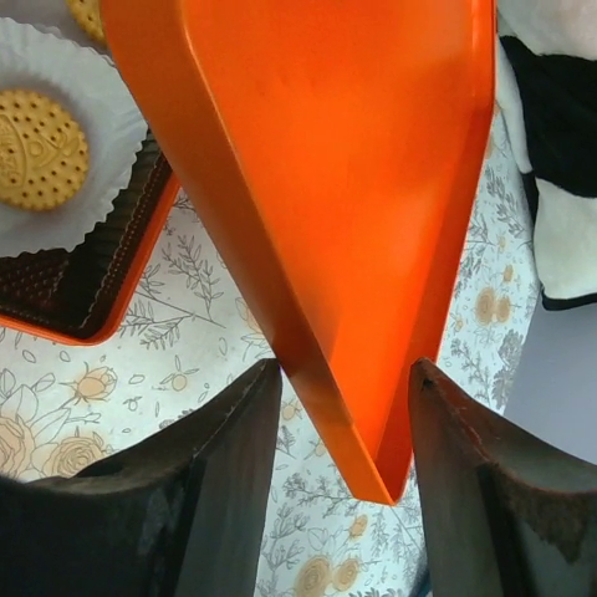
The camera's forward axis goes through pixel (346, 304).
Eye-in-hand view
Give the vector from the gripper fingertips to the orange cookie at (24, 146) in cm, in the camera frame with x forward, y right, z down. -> (6.8, -13.0, -8.3)
